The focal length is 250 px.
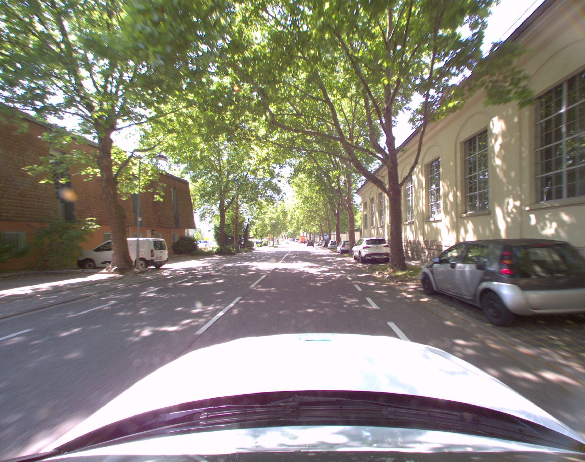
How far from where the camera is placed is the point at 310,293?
7.10 m

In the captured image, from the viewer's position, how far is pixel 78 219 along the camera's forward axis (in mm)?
15580

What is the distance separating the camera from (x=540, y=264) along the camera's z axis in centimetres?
453

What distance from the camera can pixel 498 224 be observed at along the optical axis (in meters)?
8.45

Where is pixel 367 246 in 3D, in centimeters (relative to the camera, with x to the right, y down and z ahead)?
(484, 102, 1538)

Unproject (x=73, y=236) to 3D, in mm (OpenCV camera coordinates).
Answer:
(-10820, 304, 13311)

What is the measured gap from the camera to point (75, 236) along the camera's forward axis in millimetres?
12861

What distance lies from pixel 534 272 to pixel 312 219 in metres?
50.8

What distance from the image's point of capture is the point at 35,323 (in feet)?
17.5

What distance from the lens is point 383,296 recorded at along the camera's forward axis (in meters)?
6.42

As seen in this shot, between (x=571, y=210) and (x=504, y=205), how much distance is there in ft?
7.13

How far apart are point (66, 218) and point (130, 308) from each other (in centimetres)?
1342

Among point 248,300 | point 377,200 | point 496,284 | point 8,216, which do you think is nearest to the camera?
point 496,284

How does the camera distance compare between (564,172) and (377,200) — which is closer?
(564,172)

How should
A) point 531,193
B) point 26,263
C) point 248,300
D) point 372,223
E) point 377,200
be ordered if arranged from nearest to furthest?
point 248,300, point 531,193, point 26,263, point 377,200, point 372,223

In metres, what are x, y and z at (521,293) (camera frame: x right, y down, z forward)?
(3.70, 0.99, 3.67)

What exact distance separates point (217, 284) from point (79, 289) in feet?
15.0

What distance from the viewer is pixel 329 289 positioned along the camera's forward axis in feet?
25.2

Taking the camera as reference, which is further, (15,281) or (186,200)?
(186,200)

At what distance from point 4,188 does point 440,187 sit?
2077 cm

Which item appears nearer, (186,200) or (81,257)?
(81,257)

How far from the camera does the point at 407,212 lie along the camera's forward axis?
701 inches

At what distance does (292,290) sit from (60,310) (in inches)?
220
